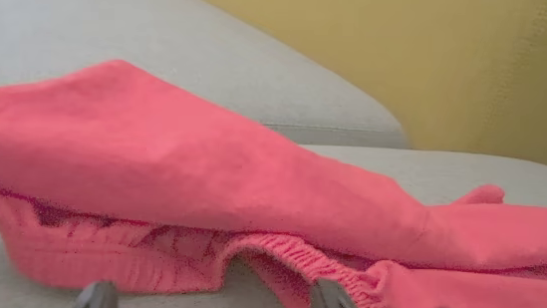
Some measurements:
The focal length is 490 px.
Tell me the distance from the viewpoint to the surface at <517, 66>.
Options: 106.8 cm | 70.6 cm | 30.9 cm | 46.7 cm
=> 70.6 cm
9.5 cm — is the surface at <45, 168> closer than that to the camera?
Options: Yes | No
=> No
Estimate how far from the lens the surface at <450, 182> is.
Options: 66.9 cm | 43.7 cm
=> 43.7 cm
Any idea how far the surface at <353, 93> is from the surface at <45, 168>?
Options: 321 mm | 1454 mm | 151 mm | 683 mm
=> 683 mm
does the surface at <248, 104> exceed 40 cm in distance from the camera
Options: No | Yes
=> Yes
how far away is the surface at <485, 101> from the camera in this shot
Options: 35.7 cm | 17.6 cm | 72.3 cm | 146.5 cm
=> 72.3 cm
